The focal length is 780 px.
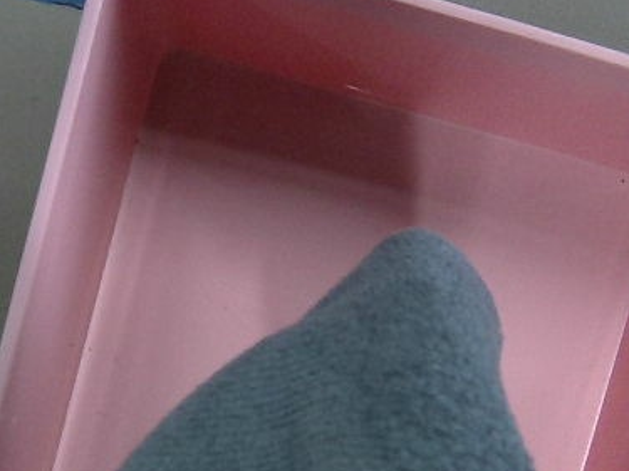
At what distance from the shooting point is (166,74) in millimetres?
316

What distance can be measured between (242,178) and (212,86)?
0.039m

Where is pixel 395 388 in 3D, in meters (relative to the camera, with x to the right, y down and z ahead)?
(0.017, 0.032, 0.160)

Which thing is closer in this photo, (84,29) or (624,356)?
(84,29)

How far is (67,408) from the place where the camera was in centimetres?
31.2

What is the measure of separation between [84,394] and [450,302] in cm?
19.2

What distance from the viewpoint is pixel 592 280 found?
34.2 centimetres

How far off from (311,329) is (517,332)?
0.558ft

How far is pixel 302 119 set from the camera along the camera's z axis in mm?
324

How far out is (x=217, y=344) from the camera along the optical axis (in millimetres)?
321

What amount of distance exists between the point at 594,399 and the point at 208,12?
0.230 meters

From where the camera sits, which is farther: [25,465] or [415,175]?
[415,175]

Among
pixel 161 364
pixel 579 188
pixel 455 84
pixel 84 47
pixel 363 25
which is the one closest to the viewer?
pixel 84 47

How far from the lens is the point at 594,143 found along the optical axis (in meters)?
0.318

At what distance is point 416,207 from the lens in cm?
33.1

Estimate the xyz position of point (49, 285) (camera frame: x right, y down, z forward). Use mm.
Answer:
(-81, 15, 232)

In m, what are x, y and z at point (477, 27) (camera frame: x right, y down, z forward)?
(0.048, -0.061, 0.235)

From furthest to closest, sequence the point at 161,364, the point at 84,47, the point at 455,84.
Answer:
the point at 161,364, the point at 455,84, the point at 84,47

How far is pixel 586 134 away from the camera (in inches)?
12.27

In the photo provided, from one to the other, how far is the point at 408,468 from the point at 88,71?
0.140 meters

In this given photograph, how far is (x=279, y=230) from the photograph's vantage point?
324mm

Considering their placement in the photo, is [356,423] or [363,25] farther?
[363,25]

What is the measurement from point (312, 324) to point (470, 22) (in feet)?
0.336
